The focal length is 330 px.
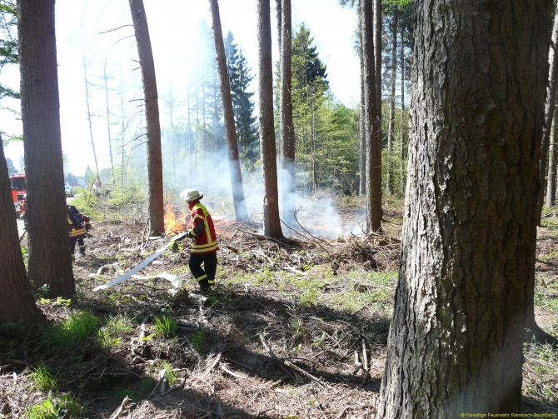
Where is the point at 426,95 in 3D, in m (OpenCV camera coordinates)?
(0.83, -0.64, 1.85)

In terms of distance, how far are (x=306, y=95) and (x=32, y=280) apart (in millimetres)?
23051

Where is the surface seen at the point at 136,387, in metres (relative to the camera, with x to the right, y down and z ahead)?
(-1.43, 1.79, 3.32)

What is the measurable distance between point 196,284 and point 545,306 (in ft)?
18.6

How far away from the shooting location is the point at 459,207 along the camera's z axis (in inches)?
69.0

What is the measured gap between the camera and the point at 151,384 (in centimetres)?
331

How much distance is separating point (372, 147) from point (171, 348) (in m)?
8.13

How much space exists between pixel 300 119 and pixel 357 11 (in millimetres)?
8707

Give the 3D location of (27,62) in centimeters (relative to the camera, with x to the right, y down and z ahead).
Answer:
(-374, -218, 493)

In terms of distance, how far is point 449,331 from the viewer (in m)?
1.82

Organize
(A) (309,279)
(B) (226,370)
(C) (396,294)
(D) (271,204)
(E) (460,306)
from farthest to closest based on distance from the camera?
(D) (271,204) → (A) (309,279) → (B) (226,370) → (C) (396,294) → (E) (460,306)

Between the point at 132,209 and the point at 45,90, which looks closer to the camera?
the point at 45,90

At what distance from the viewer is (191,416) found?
283cm

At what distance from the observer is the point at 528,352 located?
3.51 metres

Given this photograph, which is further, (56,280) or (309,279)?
(309,279)

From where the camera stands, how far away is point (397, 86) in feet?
81.2

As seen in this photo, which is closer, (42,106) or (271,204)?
(42,106)

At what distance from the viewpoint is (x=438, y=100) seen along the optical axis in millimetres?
1784

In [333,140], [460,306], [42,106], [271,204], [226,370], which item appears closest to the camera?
[460,306]

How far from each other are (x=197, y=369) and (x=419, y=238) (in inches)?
112

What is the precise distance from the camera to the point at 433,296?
6.15 ft

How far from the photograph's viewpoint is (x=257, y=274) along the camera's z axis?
7.05 m

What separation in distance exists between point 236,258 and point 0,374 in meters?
5.09
